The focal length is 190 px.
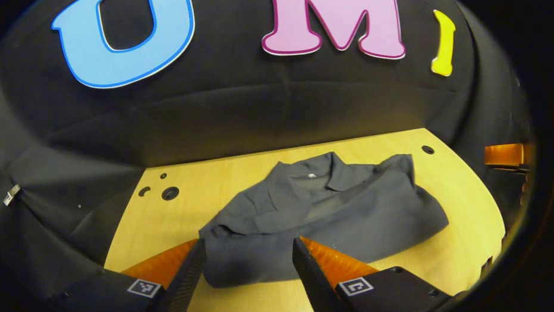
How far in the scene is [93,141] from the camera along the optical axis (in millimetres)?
348

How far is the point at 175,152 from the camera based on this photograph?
0.483 metres

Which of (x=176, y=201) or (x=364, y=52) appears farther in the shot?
(x=176, y=201)

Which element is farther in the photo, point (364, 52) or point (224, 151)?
point (224, 151)

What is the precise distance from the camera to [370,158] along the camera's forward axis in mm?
525

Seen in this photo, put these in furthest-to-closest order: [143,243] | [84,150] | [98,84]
[84,150]
[143,243]
[98,84]

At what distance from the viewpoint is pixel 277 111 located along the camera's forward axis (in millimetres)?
439

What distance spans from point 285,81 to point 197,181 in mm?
370

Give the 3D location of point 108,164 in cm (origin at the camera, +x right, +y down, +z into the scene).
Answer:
(-53.8, 3.1, 43.6)

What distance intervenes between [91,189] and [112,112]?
1.137ft

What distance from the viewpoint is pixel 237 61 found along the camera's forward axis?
12.44 inches

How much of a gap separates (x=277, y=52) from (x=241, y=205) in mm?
377

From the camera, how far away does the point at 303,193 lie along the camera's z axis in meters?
0.442

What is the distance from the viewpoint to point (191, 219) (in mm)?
383

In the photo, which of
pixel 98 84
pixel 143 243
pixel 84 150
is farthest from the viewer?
pixel 84 150

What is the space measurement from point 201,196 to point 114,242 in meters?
0.280

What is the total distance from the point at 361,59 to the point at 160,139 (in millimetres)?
544

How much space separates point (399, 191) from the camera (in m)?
0.409

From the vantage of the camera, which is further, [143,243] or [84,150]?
[84,150]

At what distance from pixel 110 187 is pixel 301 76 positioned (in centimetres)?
69.1

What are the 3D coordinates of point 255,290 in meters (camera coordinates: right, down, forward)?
(-0.025, 0.261, 0.250)

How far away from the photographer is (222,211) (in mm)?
405

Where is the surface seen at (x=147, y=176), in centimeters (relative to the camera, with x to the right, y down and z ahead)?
(-41.5, 7.6, 50.7)
